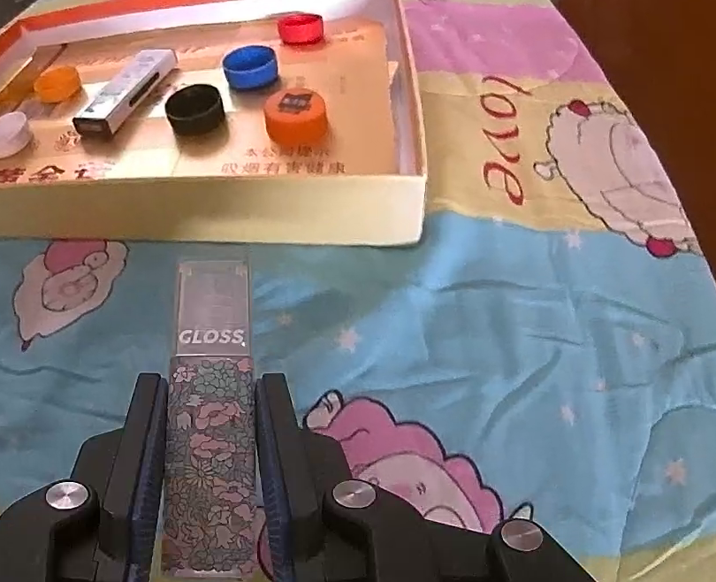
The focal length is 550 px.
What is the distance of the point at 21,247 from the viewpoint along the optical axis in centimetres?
20.9

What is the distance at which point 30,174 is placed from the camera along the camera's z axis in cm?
24.3

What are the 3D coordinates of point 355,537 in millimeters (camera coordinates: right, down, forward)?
(1, 38, 80)

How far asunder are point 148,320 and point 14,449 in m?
0.067

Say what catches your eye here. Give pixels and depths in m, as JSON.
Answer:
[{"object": "floral box marked GLOSS", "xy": [210, 413], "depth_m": 0.112}]

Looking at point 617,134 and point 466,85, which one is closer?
point 617,134

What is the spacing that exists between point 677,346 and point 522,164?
0.110 meters

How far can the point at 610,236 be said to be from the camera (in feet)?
0.701

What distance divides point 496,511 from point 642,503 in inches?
1.93

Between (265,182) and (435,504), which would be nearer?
(435,504)

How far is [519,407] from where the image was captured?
0.165 metres

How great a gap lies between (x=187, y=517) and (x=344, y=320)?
9.7 cm

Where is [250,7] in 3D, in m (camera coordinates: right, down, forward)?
(-0.067, -0.199, 0.342)

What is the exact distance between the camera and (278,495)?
8.5cm

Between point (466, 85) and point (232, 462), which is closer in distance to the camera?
point (232, 462)

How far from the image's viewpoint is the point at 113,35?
1.162 feet

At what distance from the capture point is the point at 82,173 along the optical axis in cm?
24.0

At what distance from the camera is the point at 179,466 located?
0.104m
